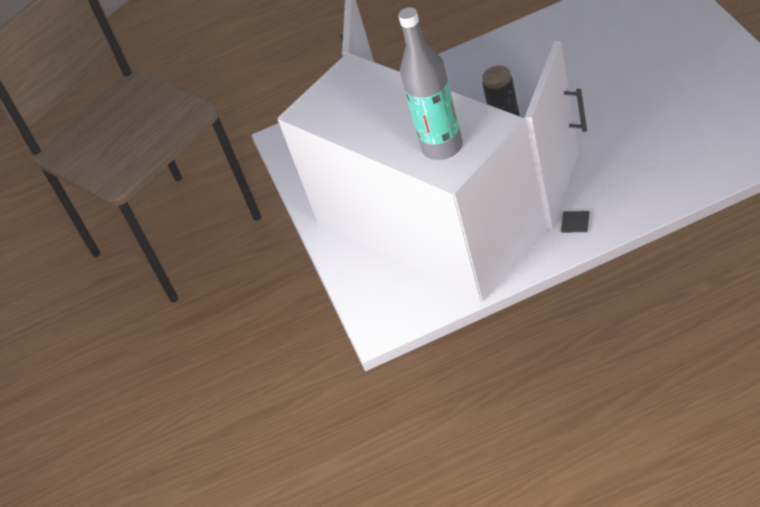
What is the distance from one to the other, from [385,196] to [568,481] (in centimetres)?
111.1

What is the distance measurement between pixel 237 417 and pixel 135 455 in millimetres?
299

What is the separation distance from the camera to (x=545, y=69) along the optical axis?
2367 millimetres

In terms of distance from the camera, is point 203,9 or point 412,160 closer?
point 412,160

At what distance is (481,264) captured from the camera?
7.760 ft

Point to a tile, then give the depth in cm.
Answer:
(575,222), 249.4 cm

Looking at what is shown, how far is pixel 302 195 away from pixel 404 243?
14.30 inches

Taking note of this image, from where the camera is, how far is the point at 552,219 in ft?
8.20

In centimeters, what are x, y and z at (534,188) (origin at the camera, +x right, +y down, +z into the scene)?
(29.4, -12.4, 241.0)

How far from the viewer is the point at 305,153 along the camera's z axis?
8.109 feet

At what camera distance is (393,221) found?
2.43 m

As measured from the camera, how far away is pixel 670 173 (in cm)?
253.1

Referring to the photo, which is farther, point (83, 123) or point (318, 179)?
point (83, 123)

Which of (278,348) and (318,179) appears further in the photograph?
(278,348)

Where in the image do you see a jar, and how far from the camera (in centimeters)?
(499, 89), 264.8 centimeters

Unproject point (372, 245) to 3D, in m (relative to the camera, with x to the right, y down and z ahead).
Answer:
(-0.015, -0.015, 2.563)

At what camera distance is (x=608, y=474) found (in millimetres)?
3122

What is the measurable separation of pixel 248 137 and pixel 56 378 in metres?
1.06

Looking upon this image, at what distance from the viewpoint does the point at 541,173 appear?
2.39 m
